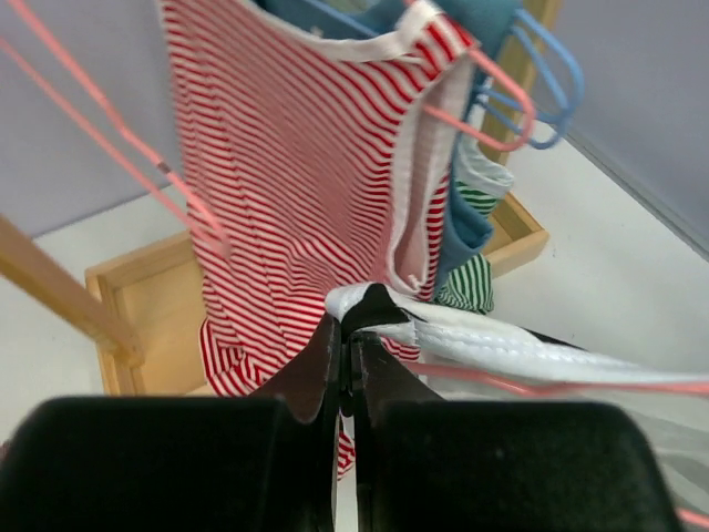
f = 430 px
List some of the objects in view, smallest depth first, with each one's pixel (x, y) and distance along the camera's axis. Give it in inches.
- green striped garment: [482, 182], 12.9 in
- red striped shirt: [322, 167], 13.5 in
- blue garment: [465, 232], 13.9 in
- wooden clothes rack: [142, 309], 22.8 in

